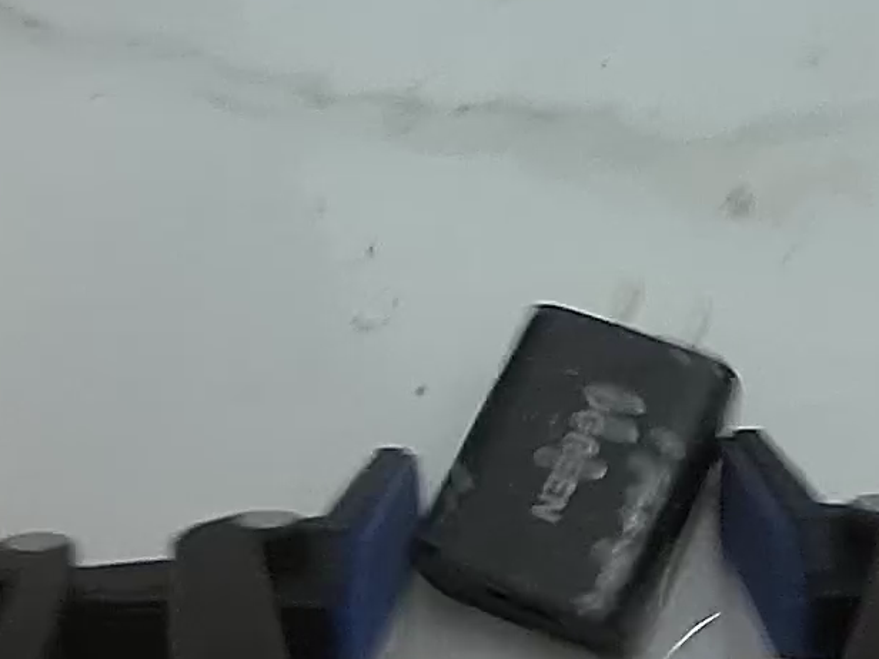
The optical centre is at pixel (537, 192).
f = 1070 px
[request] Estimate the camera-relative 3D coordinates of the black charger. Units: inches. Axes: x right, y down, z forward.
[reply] (0.1, 1.4, 5.5)
